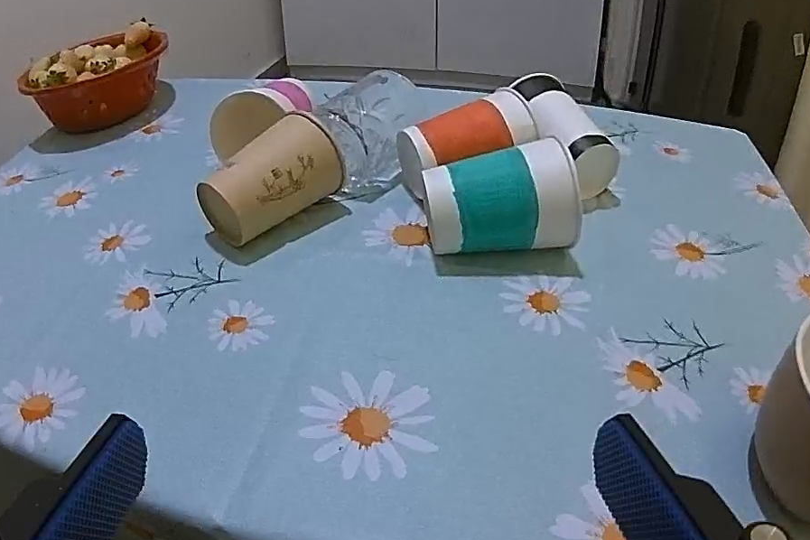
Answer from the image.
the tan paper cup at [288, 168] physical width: 0.057 m.
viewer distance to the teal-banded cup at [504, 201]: 0.319 m.
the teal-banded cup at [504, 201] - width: 0.061 m.
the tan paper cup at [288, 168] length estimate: 0.099 m.
